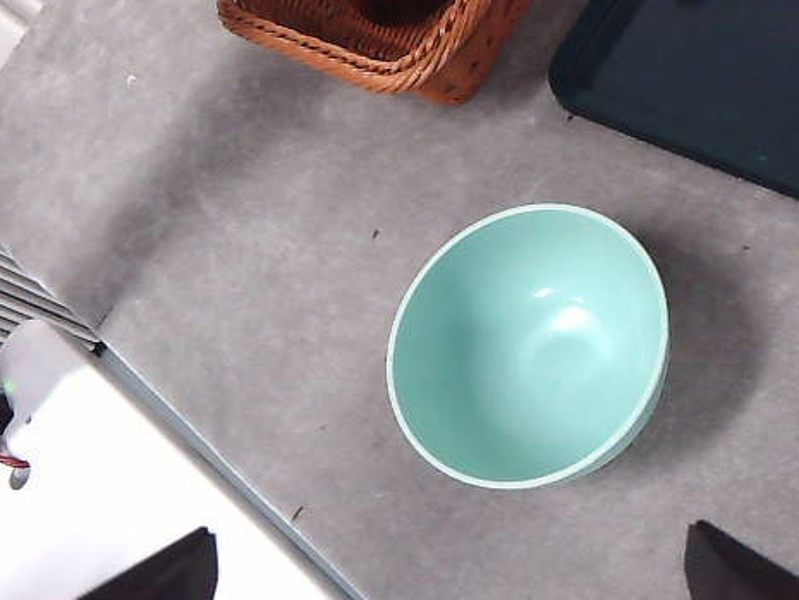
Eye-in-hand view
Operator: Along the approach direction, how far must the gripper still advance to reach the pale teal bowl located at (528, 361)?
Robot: 0.233 metres
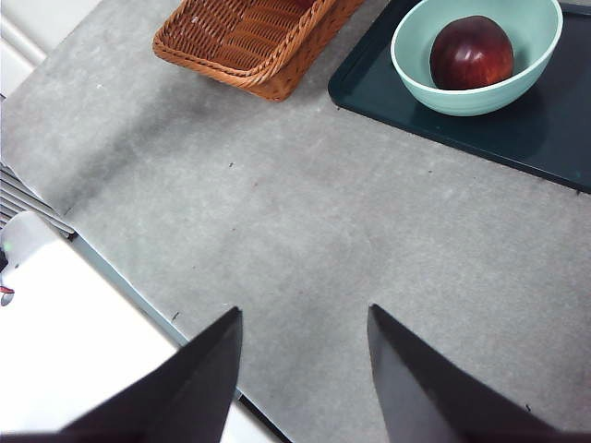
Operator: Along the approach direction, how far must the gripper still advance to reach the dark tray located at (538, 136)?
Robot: 0.214 metres
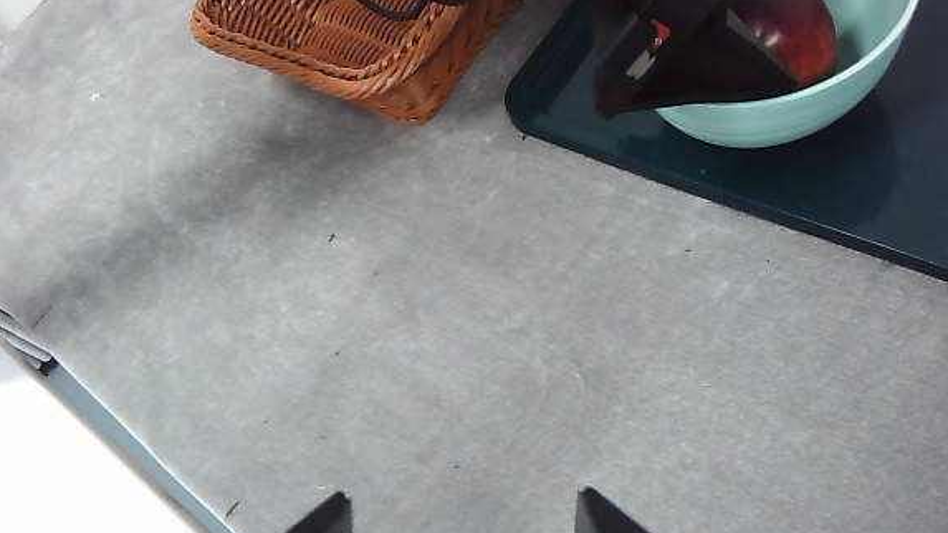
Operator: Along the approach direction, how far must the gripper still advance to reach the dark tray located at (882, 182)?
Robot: 0.214 metres
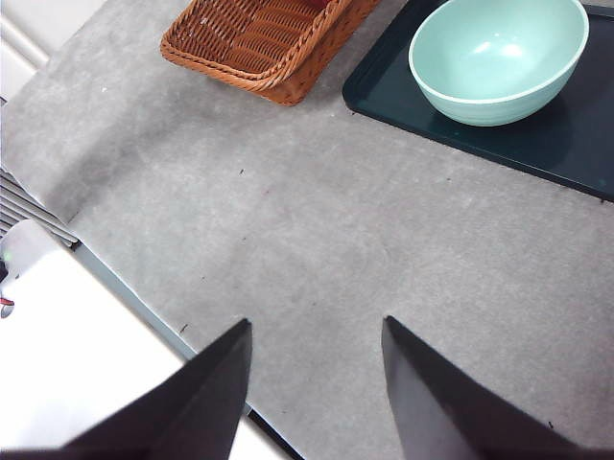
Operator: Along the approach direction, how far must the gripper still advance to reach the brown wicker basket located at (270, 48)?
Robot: 0.424 metres
